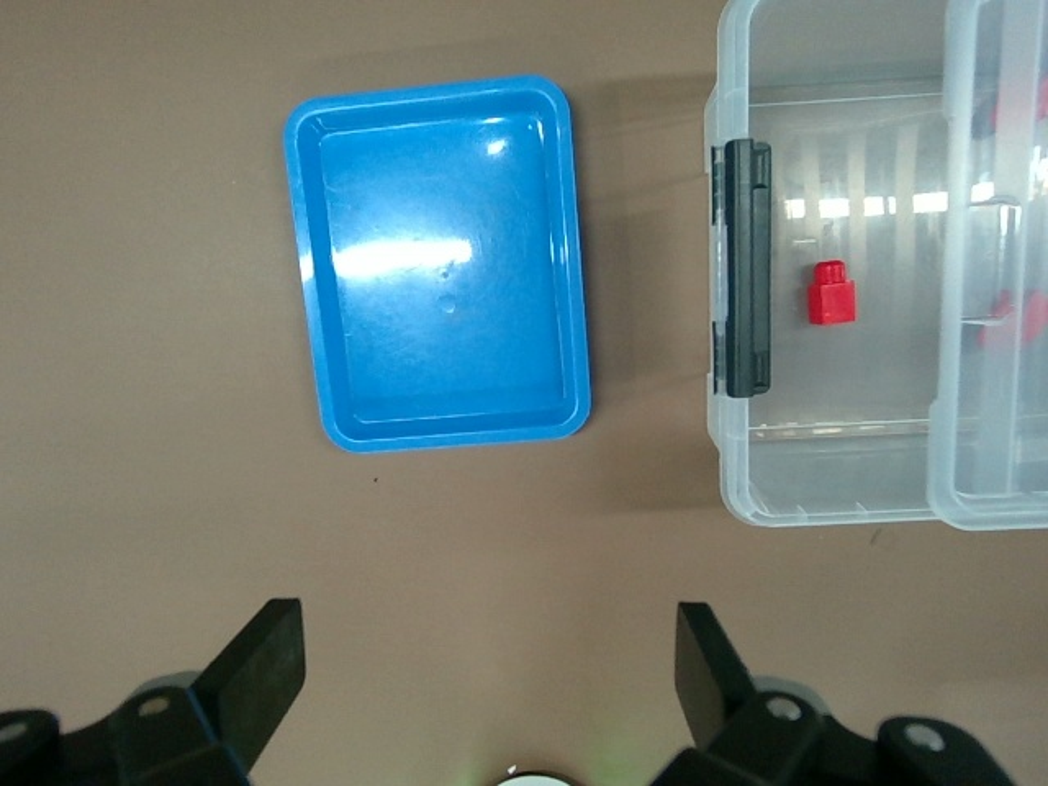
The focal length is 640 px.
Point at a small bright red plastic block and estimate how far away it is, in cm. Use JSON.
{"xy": [831, 295], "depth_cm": 57.1}
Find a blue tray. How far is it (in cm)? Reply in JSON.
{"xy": [434, 192], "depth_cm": 60.6}
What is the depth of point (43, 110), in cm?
60.3
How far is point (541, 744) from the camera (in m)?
0.698
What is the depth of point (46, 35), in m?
0.593
